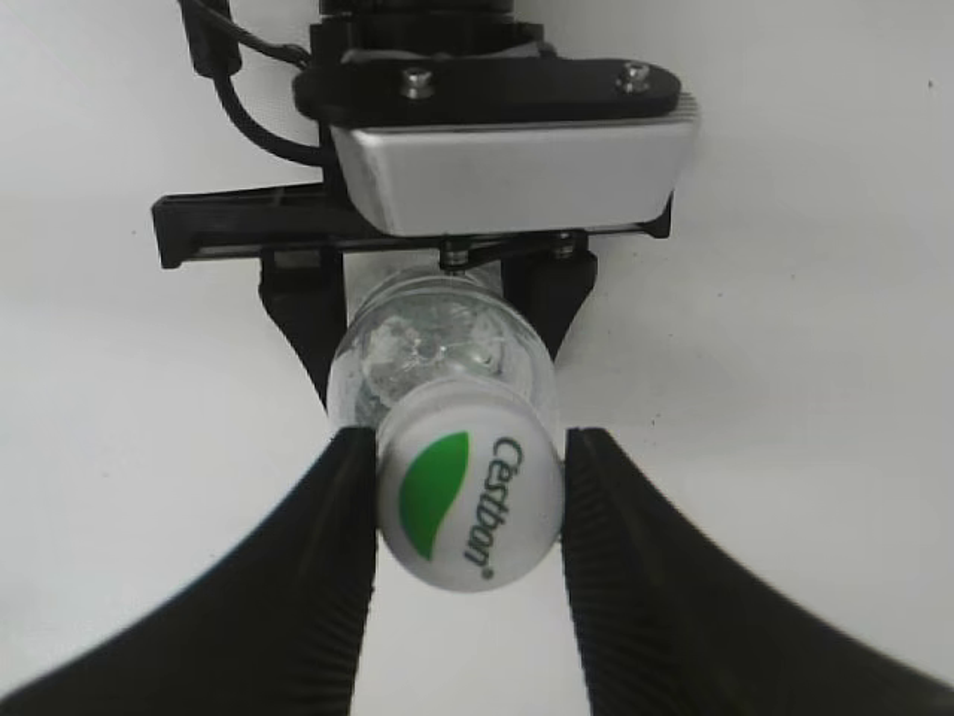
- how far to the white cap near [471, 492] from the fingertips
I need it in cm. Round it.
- 1 centimetre
